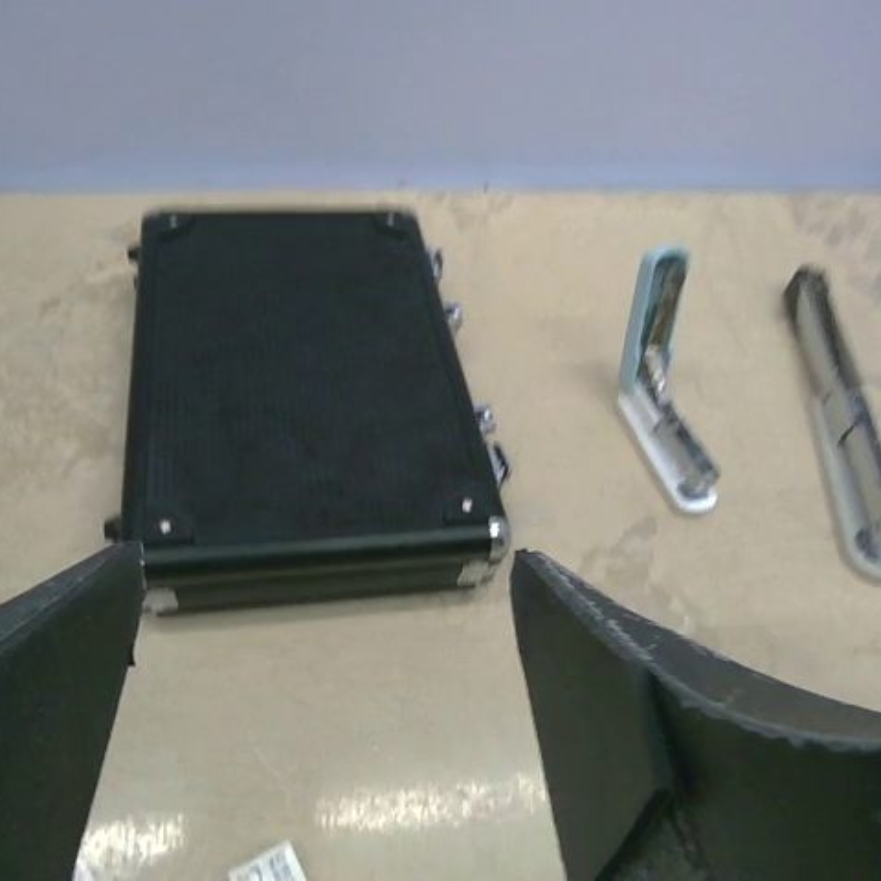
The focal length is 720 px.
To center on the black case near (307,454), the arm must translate left.
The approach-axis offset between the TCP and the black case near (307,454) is 0.181 metres.
